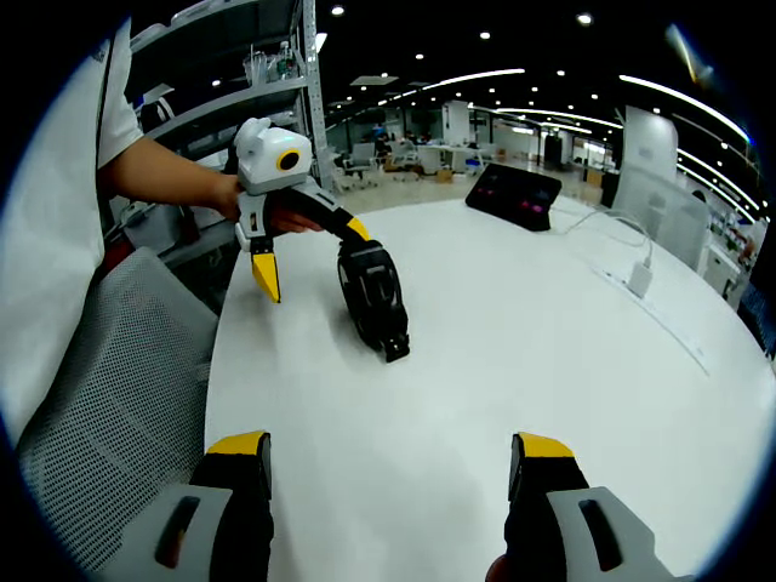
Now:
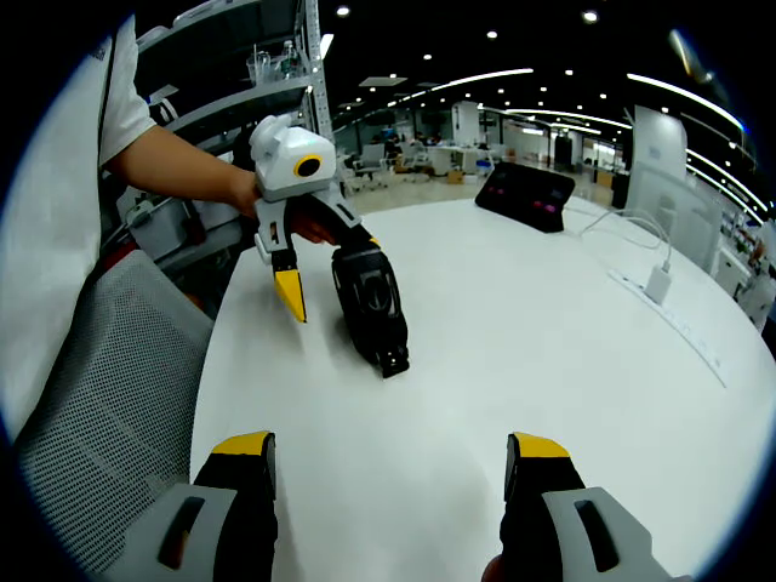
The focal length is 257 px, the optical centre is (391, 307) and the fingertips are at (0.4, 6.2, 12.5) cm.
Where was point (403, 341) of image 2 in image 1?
[403, 328]
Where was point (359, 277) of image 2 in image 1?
[366, 272]
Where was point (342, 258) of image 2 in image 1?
[350, 255]
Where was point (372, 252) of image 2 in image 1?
[377, 250]
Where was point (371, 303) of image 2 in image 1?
[377, 295]
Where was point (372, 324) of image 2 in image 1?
[376, 315]
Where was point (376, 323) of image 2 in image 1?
[379, 313]
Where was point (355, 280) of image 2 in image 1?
[363, 275]
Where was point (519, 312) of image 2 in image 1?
[508, 305]
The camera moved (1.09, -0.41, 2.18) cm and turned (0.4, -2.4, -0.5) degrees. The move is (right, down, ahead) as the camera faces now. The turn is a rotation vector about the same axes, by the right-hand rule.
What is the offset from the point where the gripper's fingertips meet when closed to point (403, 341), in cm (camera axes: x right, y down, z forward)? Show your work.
Match in image 1: (403, 328)
Lens distortion: small
Corrected for the turn = (403, 328) rotated by (-0.4, 2.4, 0.5) degrees = (414, 330)
Shift in x = 414 - 403 = 11 px
Pixels from centre = 414 - 391 = 23 px
Depth = (focal length * move right - pixels from centre * move ahead) / shift = (257 * 1.09 - 23 * 2.18) / 11 = (280.13 - 50.14) / 11 = 229.99 / 11 = 20.9 cm
Right of the camera = (x - centre x) * depth / focal length = (403 - 391) * 20.9 / 257 = 1.0 cm
Down from the camera = (y - centre y) * depth / focal length = (341 - 307) * 20.9 / 257 = 2.8 cm
Offset = (right, down, depth) - fingertips = (1.0, 2.8, 20.9) - (0.4, 6.2, 12.5) = (0.6, -3.4, 8.4) cm
Would the fingertips close on that exact spot? no
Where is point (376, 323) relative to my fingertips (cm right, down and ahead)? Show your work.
Match in image 1: (379, 313)
Lens distortion: small
Corrected for the turn = (379, 313) rotated by (-0.4, 2.4, 0.5) degrees = (390, 315)
Shift in x = 390 - 376 = 14 px
Pixels from centre = 390 - 391 = -1 px
Depth = (focal length * move right - pixels from centre * move ahead) / shift = (257 * 1.09 - (-1) * 2.18) / 14 = (280.13 - (-2.18)) / 14 = 282.31 / 14 = 20.2 cm
Right of the camera = (x - centre x) * depth / focal length = (376 - 391) * 20.2 / 257 = -1.2 cm
Down from the camera = (y - centre y) * depth / focal length = (323 - 307) * 20.2 / 257 = 1.3 cm
Offset = (right, down, depth) - fingertips = (-1.2, 1.3, 20.2) - (0.4, 6.2, 12.5) = (-1.6, -4.9, 7.7) cm
Would the fingertips close on that exact spot? no
